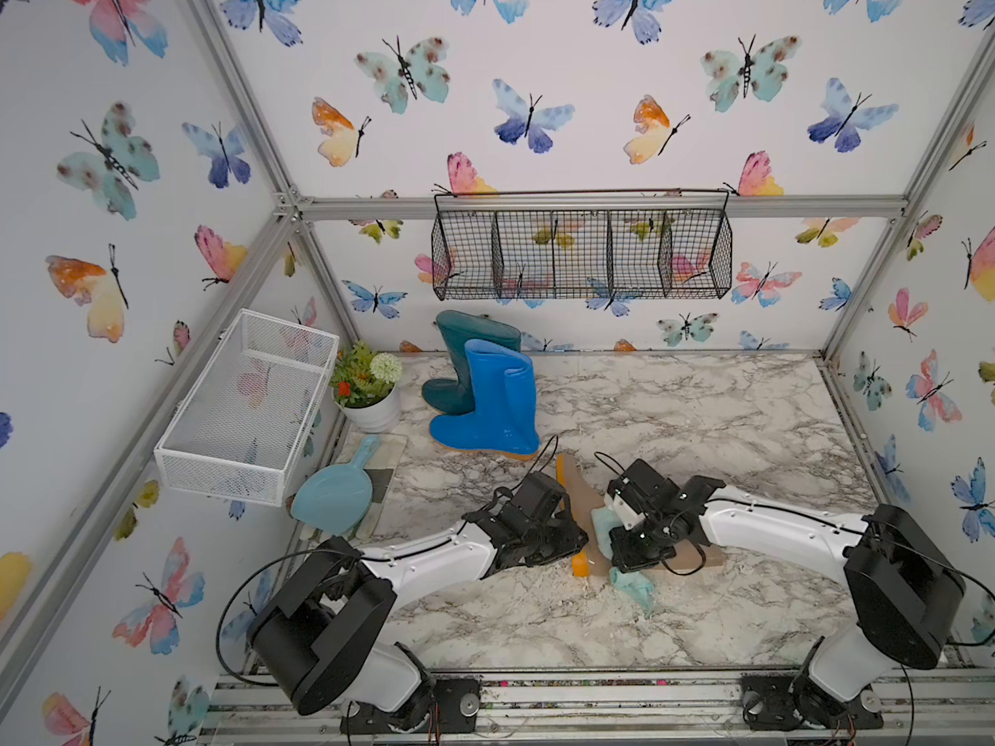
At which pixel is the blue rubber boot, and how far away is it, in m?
(503, 382), 0.850 m
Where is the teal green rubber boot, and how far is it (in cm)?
(447, 396), 108.9 cm
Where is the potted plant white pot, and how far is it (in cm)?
(367, 395), 102.8 cm
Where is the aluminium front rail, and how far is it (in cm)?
(950, 705), 76.5 cm
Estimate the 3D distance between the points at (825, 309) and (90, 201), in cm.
132.2
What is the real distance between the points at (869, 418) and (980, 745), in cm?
63.1
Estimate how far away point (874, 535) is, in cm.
49.1
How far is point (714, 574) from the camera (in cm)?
88.4
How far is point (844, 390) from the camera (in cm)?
122.3
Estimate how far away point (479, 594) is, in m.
0.865
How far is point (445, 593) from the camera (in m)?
0.867
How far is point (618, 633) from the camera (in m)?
0.826
